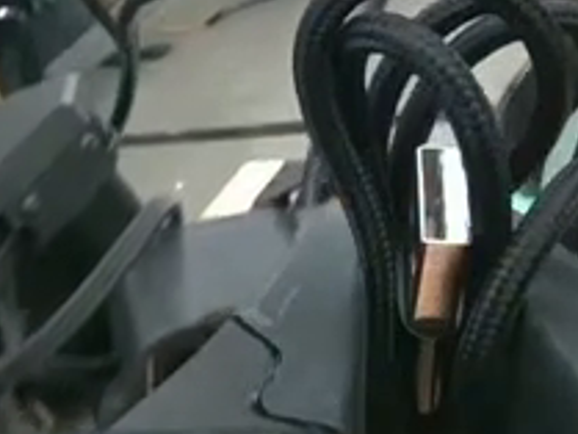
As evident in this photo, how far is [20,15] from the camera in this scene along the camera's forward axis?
465.6 cm

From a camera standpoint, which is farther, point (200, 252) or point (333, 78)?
point (200, 252)

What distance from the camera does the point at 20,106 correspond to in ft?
0.890

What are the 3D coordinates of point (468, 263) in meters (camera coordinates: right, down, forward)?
(0.016, 0.004, 0.082)

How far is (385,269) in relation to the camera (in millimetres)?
85

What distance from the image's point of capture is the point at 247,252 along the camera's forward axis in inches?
8.65

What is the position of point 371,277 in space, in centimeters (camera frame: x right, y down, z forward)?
(0.8, 0.5, 8.5)

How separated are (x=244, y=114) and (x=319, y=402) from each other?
3.383 m

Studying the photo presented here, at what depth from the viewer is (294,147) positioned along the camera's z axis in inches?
117.14

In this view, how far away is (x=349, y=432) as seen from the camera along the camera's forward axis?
0.063 meters

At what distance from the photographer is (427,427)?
0.088m

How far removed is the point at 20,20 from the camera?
4.669 meters

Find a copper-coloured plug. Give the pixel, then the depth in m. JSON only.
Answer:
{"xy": [430, 286], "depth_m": 0.083}

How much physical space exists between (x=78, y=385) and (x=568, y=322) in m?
0.203

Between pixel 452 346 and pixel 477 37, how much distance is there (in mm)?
31
